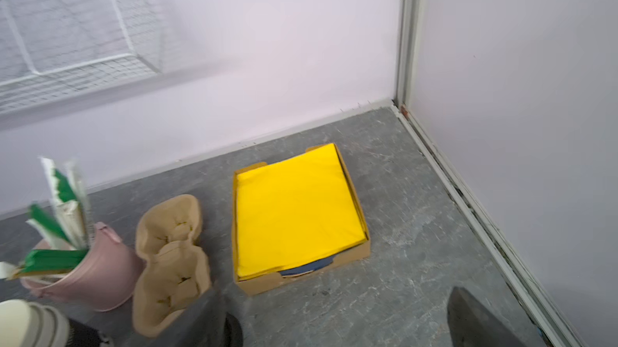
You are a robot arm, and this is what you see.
**What's the fingertip-to-target distance if the target is the yellow sheet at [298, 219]? Answer in m.**
0.359 metres

**depth of the box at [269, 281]
Answer in m.**
0.395 metres

